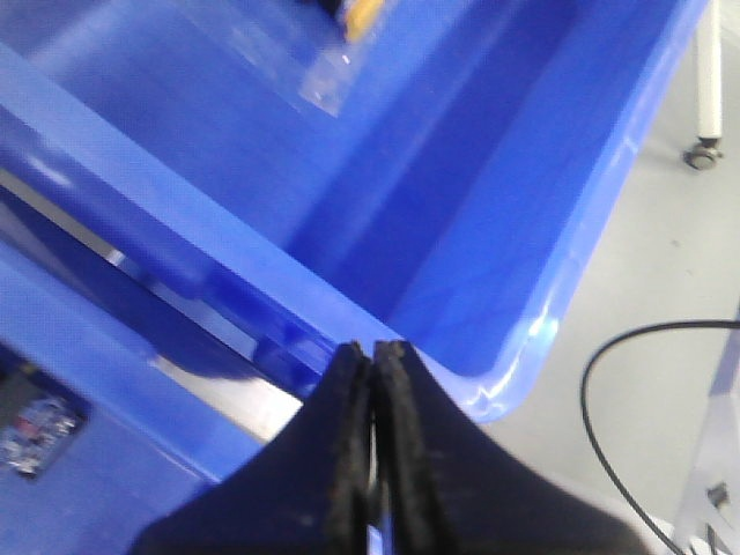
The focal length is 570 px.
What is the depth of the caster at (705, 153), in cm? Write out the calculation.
Real span: about 8.3 cm
Opposite edges: (696, 144), (715, 165)
Span in the image = sqrt((715 - 696)^2 + (165 - 144)^2) = 28 px
Depth = focal length * real span / span in the image = 570 * 8.3 / 28 = 169.0 cm
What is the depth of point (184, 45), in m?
0.349
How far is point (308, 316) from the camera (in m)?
0.168
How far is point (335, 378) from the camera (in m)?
0.095
